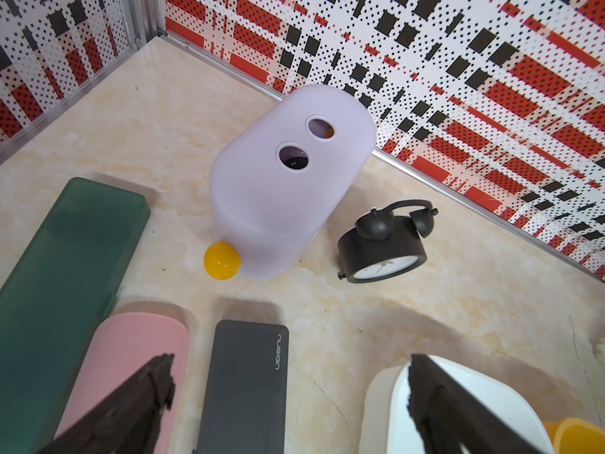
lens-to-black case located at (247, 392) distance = 21.2 cm
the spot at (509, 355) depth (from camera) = 35.6 cm
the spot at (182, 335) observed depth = 22.5 cm
